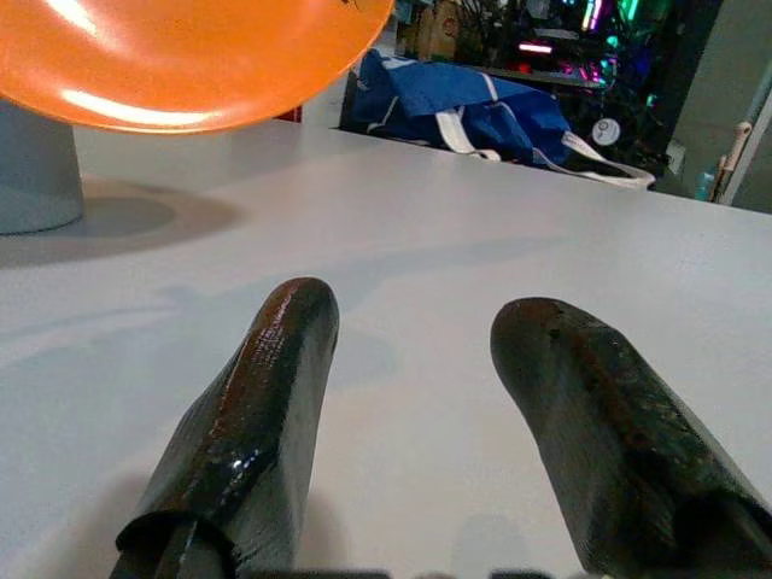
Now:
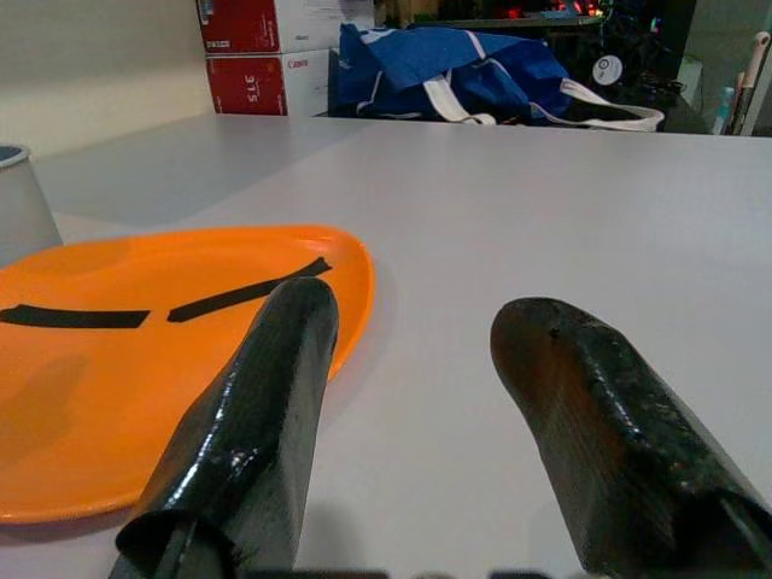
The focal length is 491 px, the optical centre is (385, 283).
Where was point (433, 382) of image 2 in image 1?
[443, 353]
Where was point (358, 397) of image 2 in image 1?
[372, 355]
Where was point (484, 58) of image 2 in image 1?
[496, 100]
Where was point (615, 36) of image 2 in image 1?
[616, 103]
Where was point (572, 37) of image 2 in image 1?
[575, 99]
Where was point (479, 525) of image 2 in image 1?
[488, 468]
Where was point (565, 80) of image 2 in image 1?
[567, 133]
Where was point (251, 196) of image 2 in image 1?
[266, 182]
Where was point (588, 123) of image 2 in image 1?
[585, 174]
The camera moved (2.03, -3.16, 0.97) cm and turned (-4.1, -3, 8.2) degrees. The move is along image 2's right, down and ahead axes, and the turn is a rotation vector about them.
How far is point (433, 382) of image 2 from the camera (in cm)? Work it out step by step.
Same point in image 1: (443, 353)
Lens distortion: small
With the camera's turn undone = (443, 353) rotated by (4.1, 3, -8.2) degrees = (476, 307)
Shift in y = 307 - 382 = -75 px
Pixels from centre = 307 - 283 = 24 px
Depth = (focal length · move down - pixels from centre · move ahead) / shift = (491 · (-3.16) - 24 · 0.97) / (-75) = (-1551.56 - 23.28) / (-75) = -1574.84 / (-75) = 21.0 cm
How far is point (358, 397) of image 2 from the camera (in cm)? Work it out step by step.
Same point in image 1: (372, 355)
Lens distortion: small
With the camera's turn undone = (372, 355) rotated by (4.1, 3, -8.2) degrees = (405, 319)
Shift in y = 319 - 397 = -78 px
Pixels from centre = 319 - 283 = 36 px
Depth = (focal length · move down - pixels from centre · move ahead) / shift = (491 · (-3.16) - 36 · 0.97) / (-78) = (-1551.56 - 34.92) / (-78) = -1586.48 / (-78) = 20.3 cm
